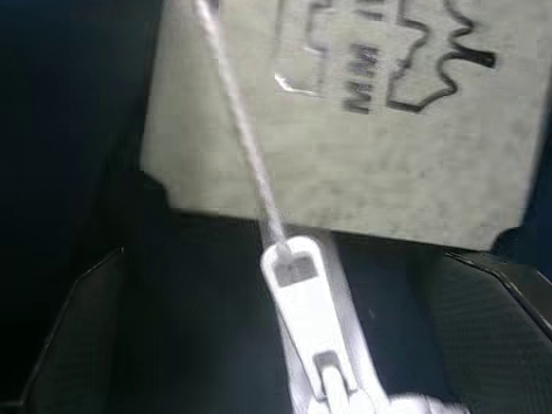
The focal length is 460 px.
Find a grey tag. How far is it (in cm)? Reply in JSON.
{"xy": [397, 68], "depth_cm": 7.8}
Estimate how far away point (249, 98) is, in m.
0.079
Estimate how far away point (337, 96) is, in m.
0.079
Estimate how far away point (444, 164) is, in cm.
8.2
